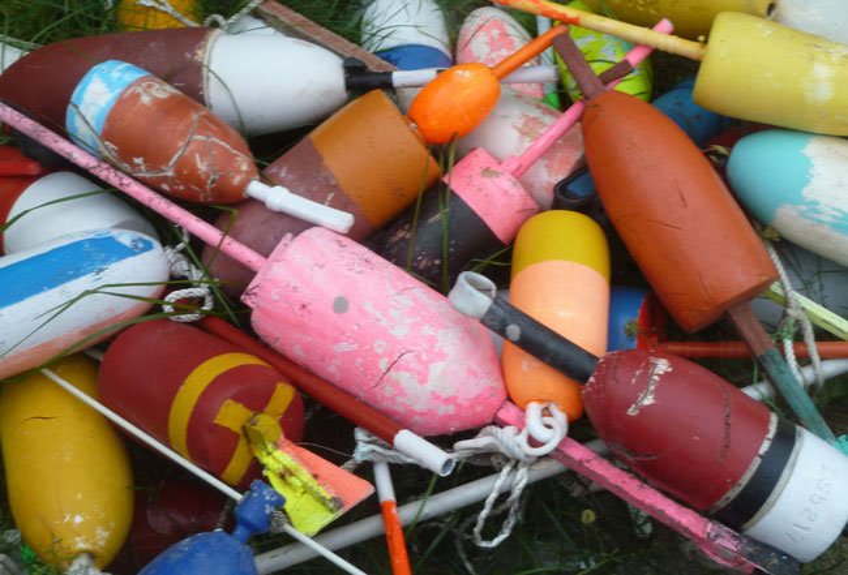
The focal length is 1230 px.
<question>Camera-to-white rope at column 792, row 324 range (metres)? Digits only.</question>
<answer>1.42</answer>
<question>Camera-to-yellow buoy at column 557, row 301 range (metres)? Digits only.</question>
<answer>1.37</answer>
<question>Camera-to-pink painted stick at column 574, row 114 range (metres)? Digits only.</question>
<answer>1.49</answer>
<question>Camera-to-lobster buoy at column 375, row 334 range (metres)? Digits only.</question>
<answer>1.34</answer>
